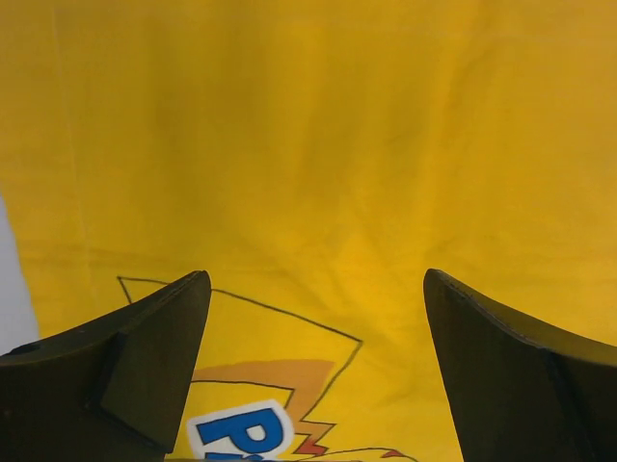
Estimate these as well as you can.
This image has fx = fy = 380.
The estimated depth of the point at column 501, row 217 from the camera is 10 in.
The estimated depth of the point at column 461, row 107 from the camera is 9 in.
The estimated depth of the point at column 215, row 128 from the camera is 9 in.
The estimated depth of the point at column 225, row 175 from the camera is 9 in.
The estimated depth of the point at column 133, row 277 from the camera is 10 in.
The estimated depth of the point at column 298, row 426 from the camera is 12 in.
